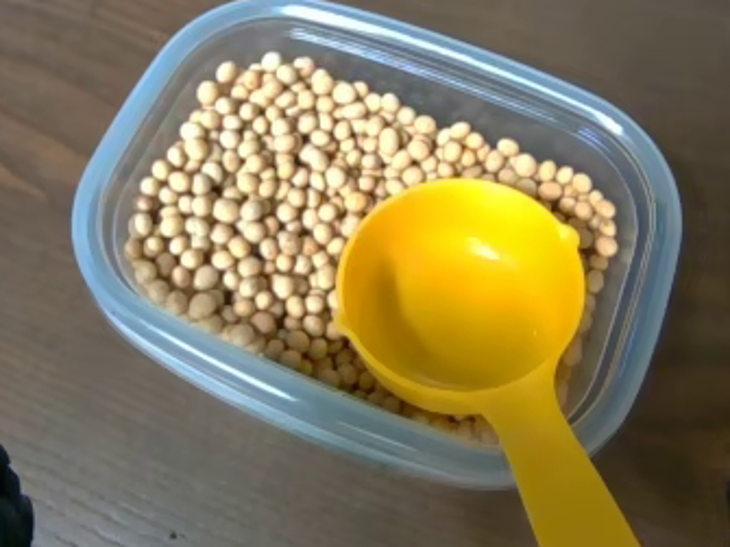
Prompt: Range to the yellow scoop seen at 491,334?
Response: About 0.209 m.

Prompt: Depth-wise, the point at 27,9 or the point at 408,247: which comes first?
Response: The point at 408,247.

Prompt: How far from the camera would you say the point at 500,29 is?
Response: About 0.302 m.

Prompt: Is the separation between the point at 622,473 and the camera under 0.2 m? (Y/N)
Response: N.

